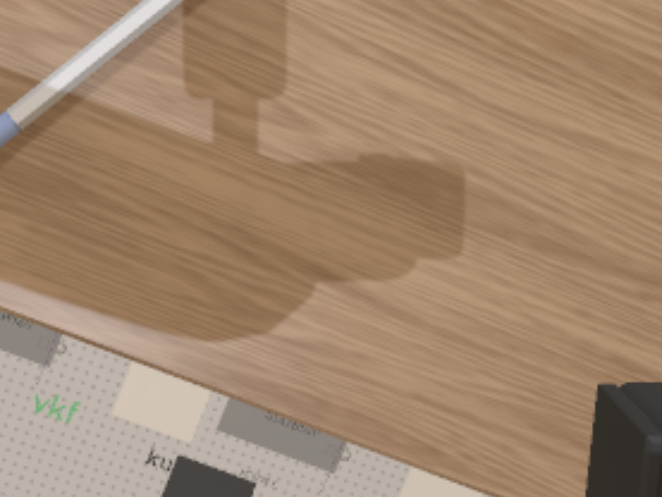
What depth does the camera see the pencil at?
~14.0 inches
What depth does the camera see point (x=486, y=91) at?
~15.0 inches
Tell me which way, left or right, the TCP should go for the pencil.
Left
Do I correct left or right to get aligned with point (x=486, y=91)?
Right
